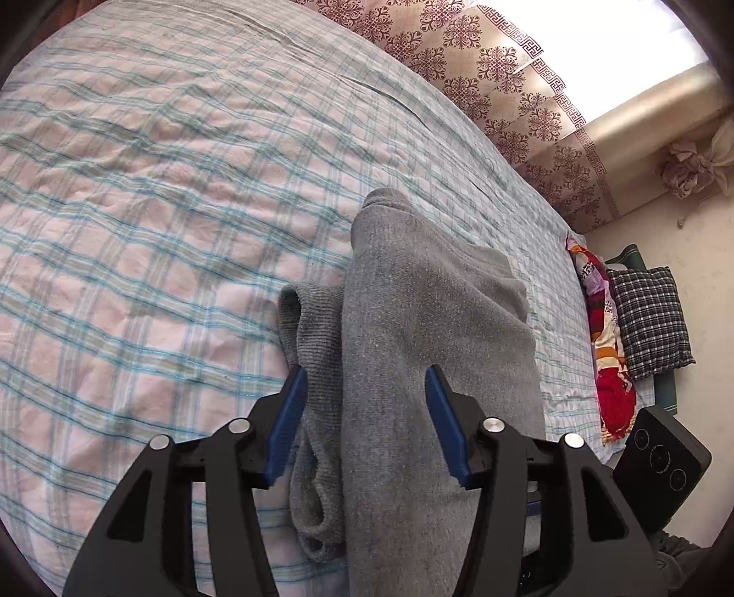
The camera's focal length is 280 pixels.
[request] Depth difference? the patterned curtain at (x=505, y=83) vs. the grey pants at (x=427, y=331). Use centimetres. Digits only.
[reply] 47.1
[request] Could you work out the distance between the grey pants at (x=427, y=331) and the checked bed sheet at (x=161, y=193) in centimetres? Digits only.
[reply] 18.4
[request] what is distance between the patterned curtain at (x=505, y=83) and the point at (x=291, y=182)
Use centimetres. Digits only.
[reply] 89.4
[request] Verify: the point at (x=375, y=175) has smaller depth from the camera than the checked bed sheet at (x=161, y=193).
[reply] No.
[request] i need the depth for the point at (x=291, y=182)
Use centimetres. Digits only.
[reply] 20.4
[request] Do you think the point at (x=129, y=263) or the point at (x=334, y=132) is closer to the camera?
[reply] point at (x=129, y=263)
